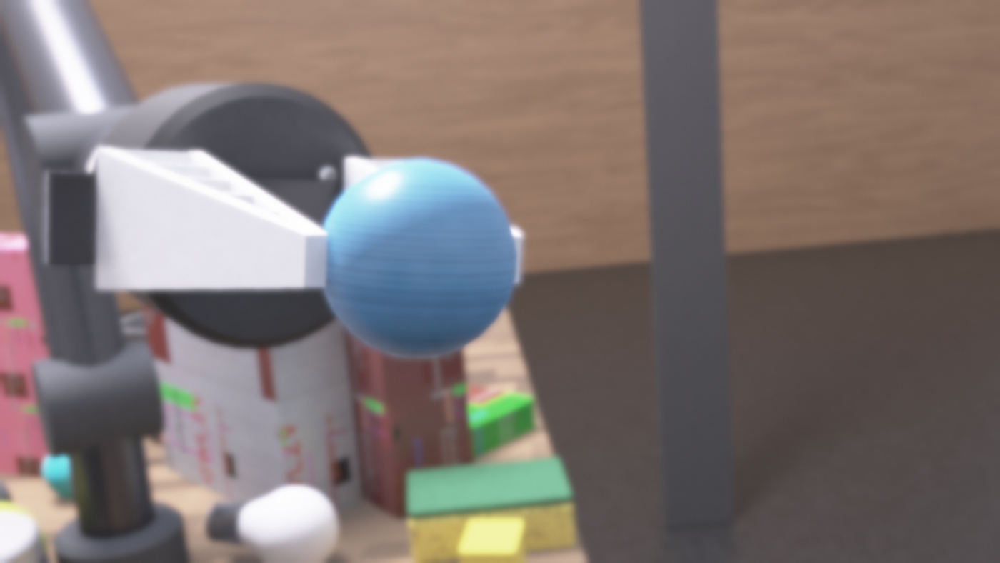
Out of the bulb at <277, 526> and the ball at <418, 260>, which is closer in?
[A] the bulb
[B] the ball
B
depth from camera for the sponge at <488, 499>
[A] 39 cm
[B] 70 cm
B
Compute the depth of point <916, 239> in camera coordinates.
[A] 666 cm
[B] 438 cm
B
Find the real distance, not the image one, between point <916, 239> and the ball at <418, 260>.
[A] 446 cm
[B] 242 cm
A
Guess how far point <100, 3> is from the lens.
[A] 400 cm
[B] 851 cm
A
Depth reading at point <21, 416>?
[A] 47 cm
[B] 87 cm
B
